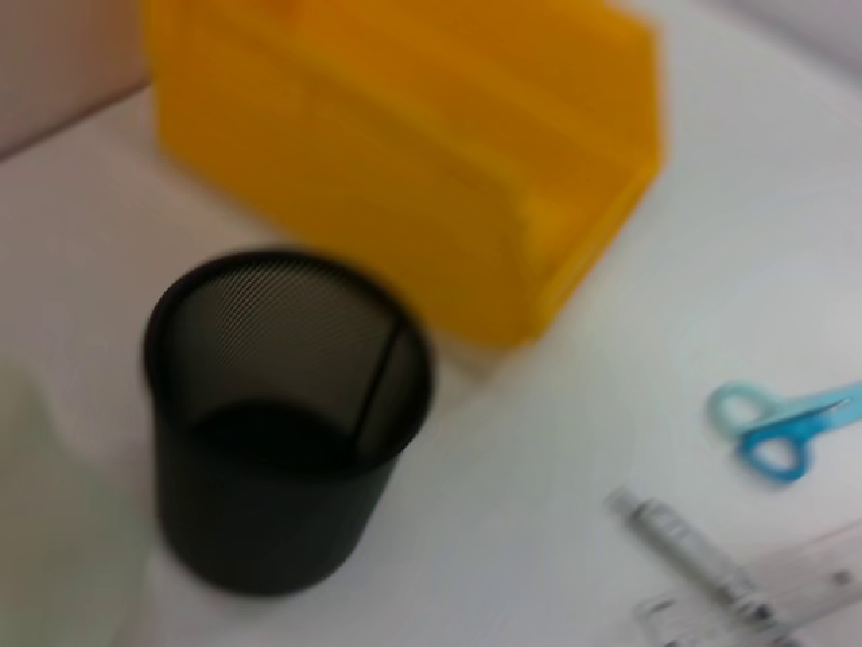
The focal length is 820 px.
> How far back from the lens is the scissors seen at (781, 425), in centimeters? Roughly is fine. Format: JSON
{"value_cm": 40}
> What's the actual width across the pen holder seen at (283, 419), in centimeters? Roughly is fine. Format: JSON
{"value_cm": 8}
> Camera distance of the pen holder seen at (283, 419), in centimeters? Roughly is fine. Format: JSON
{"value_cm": 33}
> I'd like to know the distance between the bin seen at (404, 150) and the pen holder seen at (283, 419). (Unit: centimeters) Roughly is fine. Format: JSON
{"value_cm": 12}
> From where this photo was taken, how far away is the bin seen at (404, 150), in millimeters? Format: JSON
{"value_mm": 311}
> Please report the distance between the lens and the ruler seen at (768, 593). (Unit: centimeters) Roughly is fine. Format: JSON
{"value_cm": 35}
